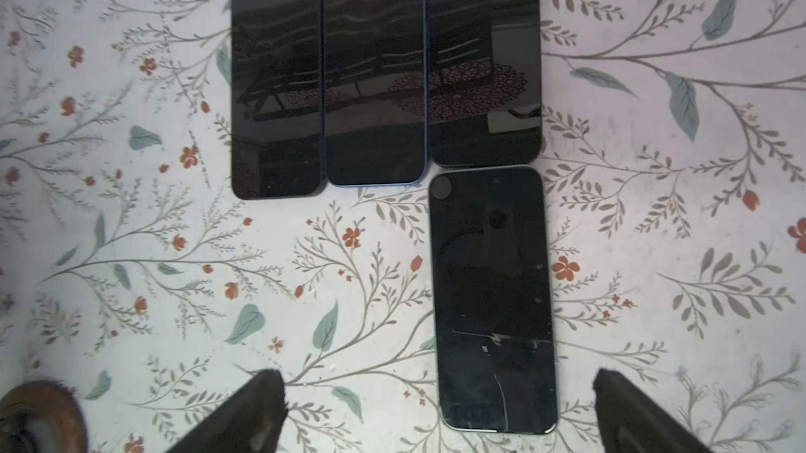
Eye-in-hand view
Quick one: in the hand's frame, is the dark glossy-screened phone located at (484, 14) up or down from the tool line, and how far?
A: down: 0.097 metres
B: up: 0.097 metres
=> B: up: 0.097 metres
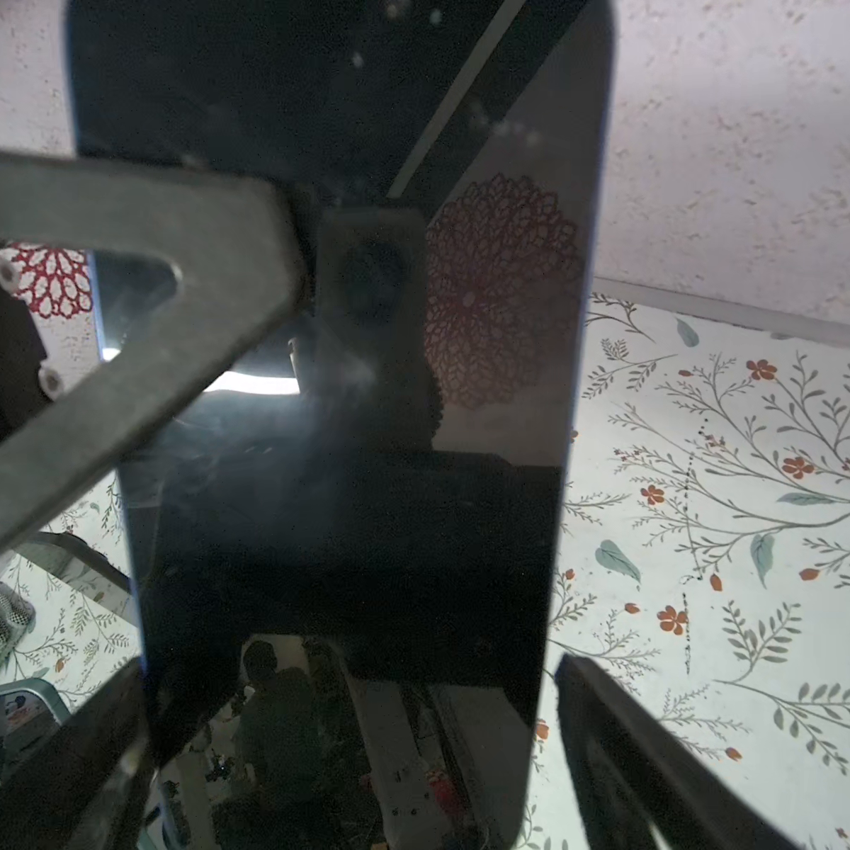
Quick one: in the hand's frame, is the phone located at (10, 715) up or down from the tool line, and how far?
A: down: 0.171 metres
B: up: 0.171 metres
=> A: down: 0.171 metres
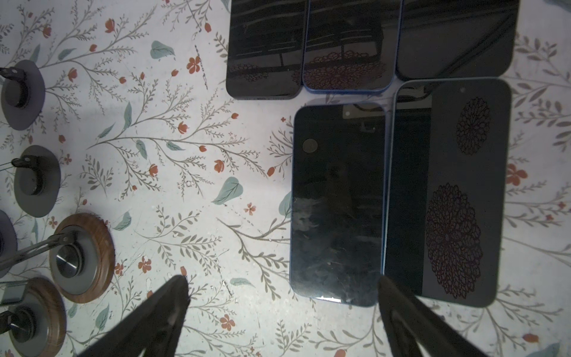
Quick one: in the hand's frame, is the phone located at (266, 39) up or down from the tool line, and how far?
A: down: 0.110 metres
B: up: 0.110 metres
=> B: up: 0.110 metres
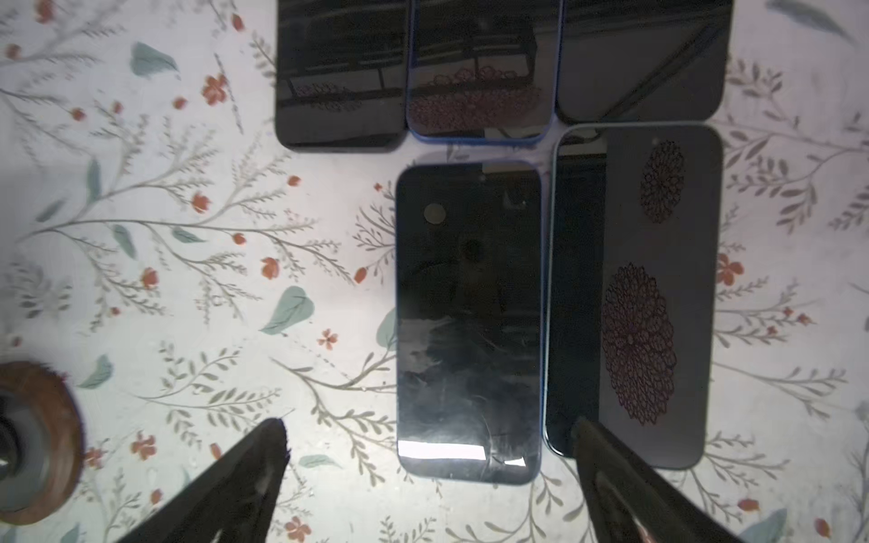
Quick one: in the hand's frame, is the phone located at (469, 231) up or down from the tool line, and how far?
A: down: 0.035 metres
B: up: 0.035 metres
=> B: up: 0.035 metres
